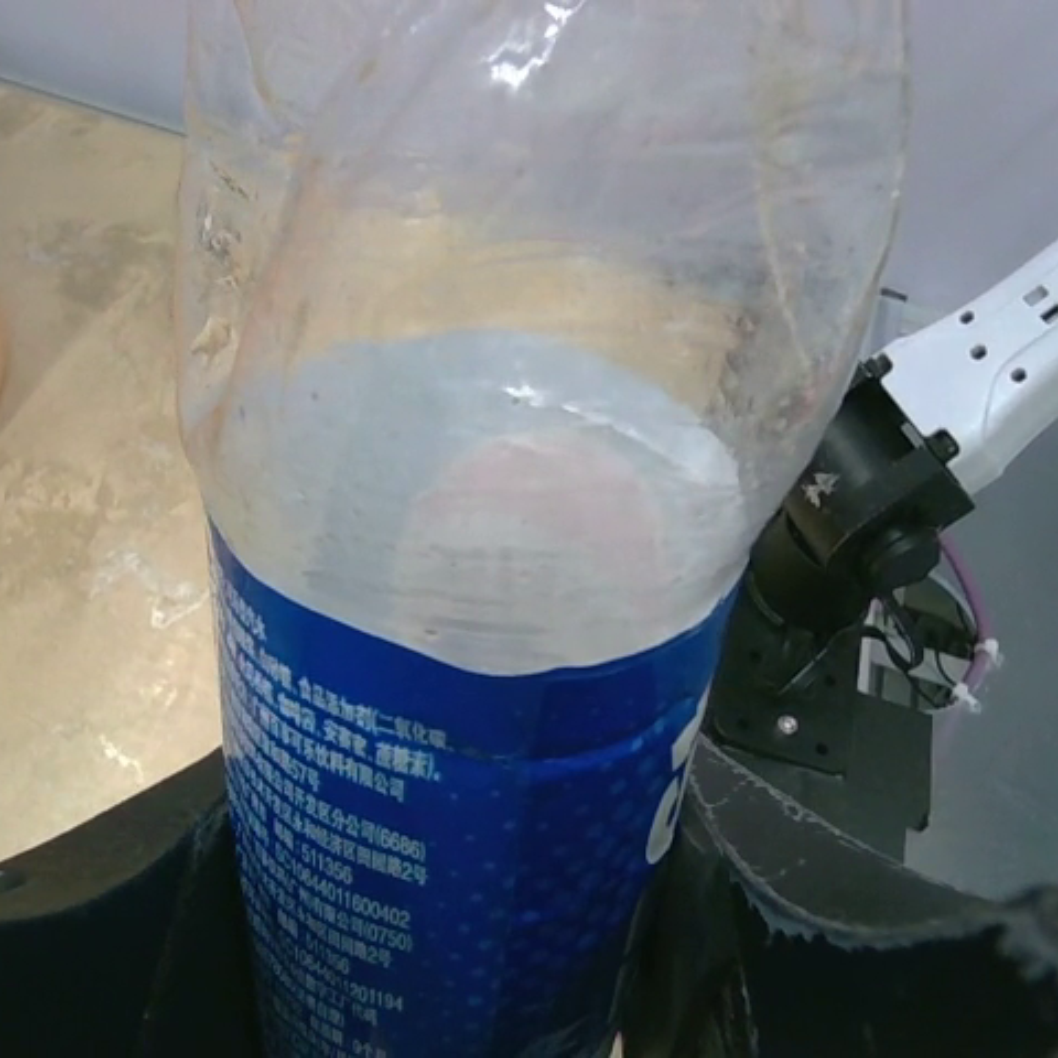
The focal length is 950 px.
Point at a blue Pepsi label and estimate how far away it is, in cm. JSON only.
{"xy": [457, 799], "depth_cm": 7.5}
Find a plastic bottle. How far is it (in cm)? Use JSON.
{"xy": [523, 549], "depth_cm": 7.0}
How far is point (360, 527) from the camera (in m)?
0.07
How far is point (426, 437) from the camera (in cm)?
7.0
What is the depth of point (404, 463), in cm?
6.9
